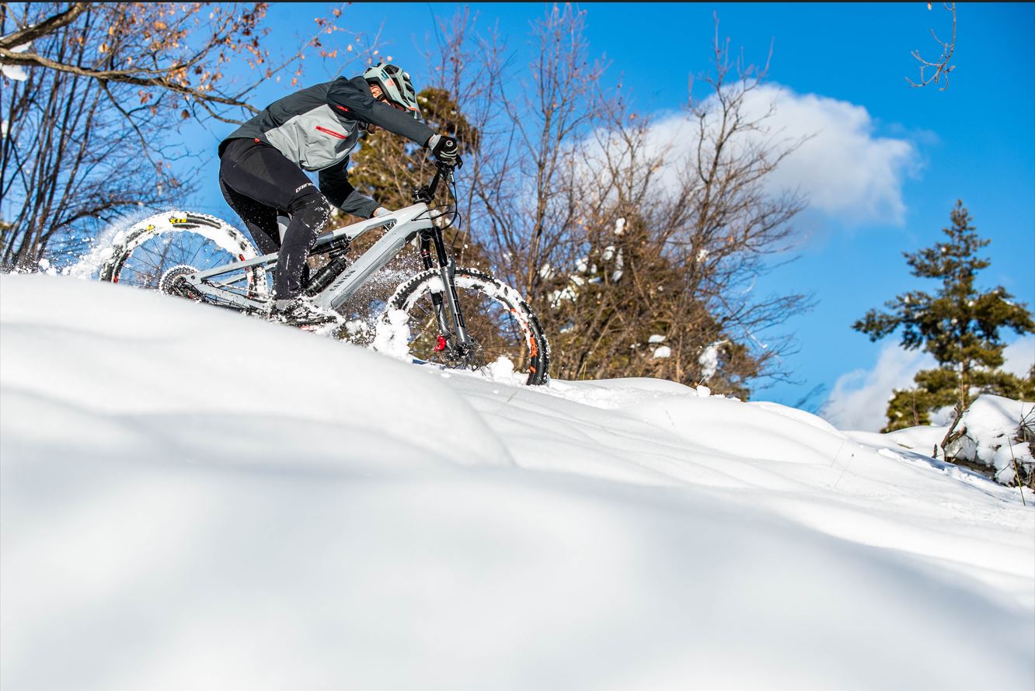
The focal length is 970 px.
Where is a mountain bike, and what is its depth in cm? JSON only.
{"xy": [402, 323], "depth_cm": 410.2}
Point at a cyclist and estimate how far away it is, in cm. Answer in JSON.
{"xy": [321, 150], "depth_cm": 414.2}
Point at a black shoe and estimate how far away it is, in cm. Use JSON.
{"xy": [301, 314], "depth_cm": 415.9}
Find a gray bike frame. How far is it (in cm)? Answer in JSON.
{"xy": [354, 272], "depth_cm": 420.5}
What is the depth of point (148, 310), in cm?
228.7
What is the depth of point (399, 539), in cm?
178.5
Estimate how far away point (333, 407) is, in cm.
214.7
